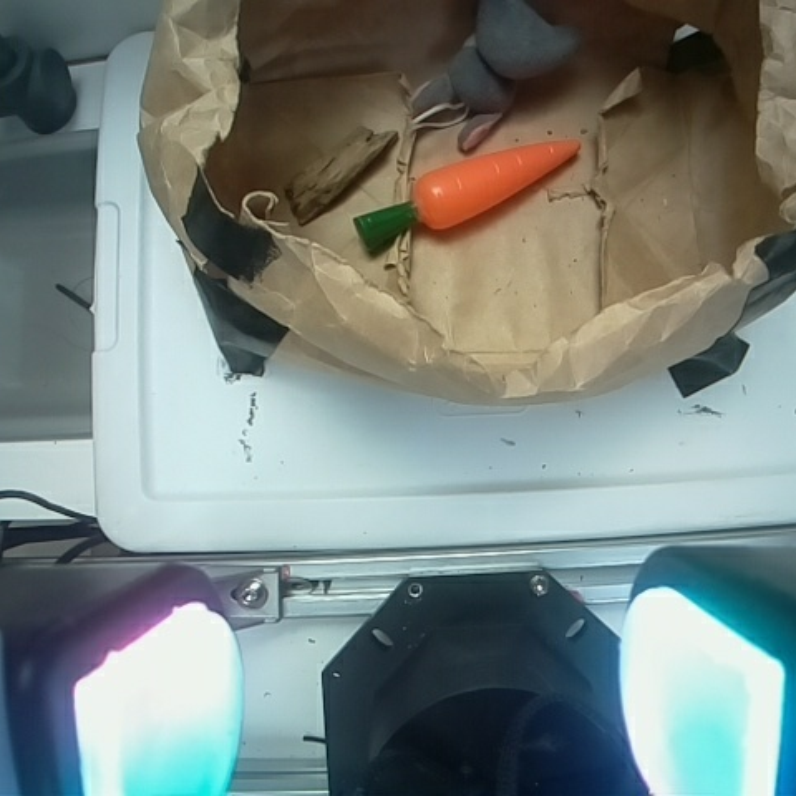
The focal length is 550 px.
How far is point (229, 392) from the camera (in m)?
0.29
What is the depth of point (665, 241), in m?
0.29
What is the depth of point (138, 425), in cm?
29.1
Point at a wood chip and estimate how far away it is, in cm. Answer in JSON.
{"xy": [339, 174], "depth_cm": 28.2}
